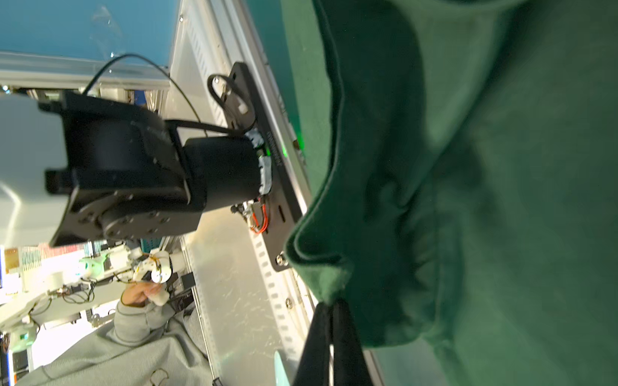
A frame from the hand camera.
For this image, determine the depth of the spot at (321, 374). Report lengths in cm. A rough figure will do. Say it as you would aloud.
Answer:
seven centimetres
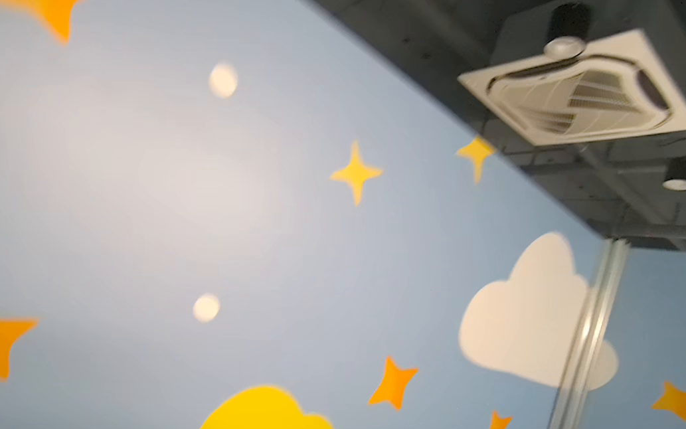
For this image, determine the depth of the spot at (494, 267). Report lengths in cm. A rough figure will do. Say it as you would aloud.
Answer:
sixty centimetres
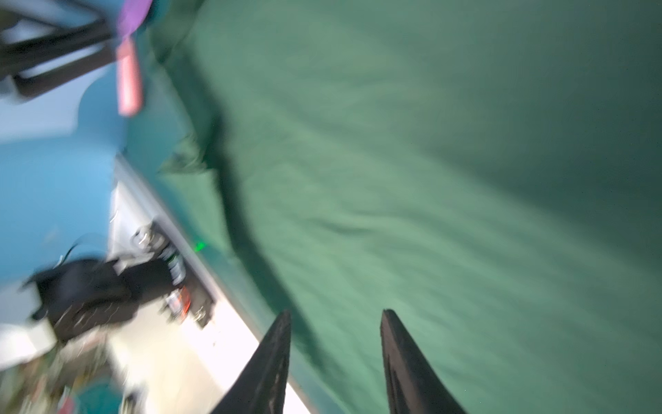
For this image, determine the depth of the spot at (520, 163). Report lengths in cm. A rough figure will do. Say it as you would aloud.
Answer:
fourteen centimetres
